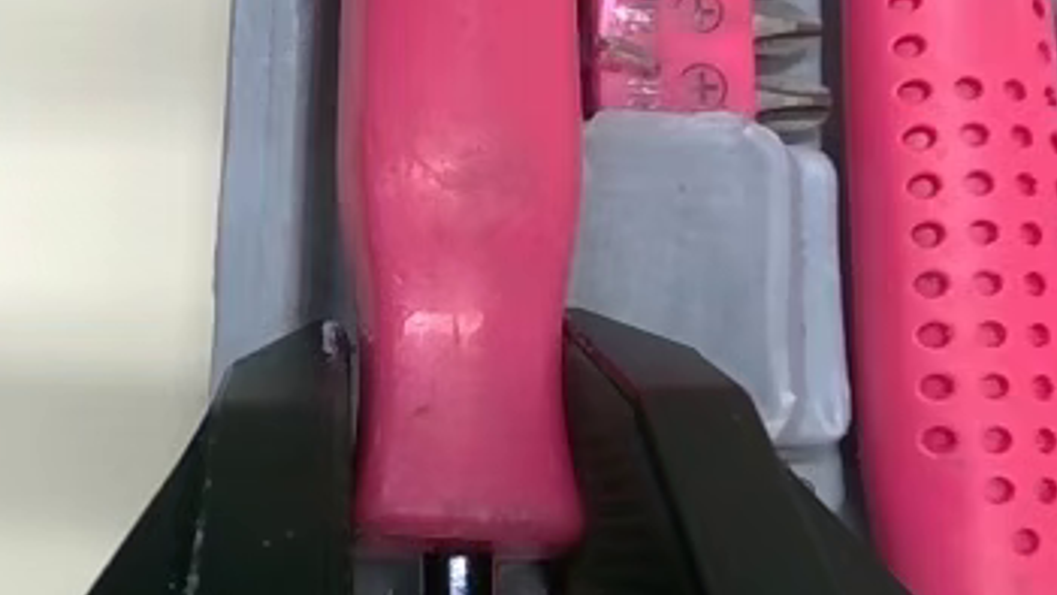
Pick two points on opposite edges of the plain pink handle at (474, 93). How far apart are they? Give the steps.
Real size ≈ 2.0 cm
Opposite edges: (339, 93), (578, 93)
Size in the image = 578 − 339 = 239 px
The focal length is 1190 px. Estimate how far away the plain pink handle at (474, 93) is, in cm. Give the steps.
Depth = focal length × real size / size in the image = 1190 × 2.0 / 239 = 10.0 cm
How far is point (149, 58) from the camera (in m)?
0.128
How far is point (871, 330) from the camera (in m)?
0.103
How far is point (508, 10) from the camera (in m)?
0.099
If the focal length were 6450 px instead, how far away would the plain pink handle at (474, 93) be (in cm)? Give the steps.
Depth = focal length × real size / size in the image = 6450 × 2.0 / 239 = 54.0 cm
